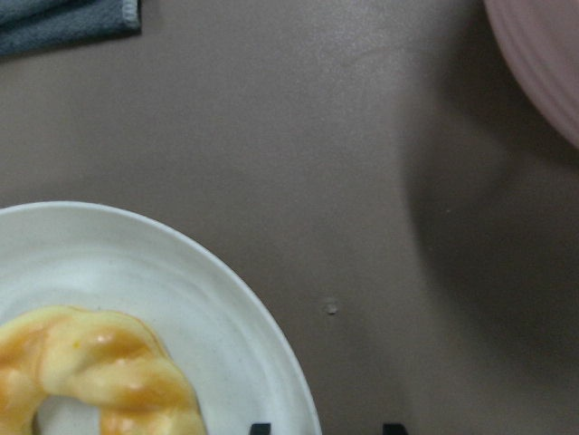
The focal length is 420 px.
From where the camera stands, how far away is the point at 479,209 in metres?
0.168

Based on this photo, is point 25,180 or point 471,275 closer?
point 471,275

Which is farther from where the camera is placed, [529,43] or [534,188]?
[534,188]

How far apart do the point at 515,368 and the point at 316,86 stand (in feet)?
0.453

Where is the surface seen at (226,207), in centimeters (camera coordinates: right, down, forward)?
(-2.7, -0.3, 17.9)

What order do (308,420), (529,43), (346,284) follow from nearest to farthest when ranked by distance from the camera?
1. (529,43)
2. (308,420)
3. (346,284)

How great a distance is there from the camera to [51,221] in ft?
0.540

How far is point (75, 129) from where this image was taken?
7.43 inches

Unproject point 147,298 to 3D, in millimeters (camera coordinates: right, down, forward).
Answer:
(-60, 34, 173)

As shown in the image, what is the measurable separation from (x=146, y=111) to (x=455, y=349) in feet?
0.537

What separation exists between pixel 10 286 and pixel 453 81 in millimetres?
206

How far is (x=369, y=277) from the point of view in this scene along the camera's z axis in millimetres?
170

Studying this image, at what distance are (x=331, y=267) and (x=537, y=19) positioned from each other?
109 millimetres

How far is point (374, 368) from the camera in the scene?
0.548 ft

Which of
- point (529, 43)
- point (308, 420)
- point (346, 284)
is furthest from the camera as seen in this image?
point (346, 284)

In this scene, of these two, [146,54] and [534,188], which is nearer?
[534,188]

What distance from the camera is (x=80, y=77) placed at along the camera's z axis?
190 mm

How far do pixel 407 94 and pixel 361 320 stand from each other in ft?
0.311

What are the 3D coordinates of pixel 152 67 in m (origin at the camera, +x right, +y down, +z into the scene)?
(-0.062, -0.066, 0.187)

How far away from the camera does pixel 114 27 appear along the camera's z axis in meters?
0.185

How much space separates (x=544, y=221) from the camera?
0.165 meters

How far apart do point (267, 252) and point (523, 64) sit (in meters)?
0.111

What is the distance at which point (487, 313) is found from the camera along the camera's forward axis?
16.4 cm
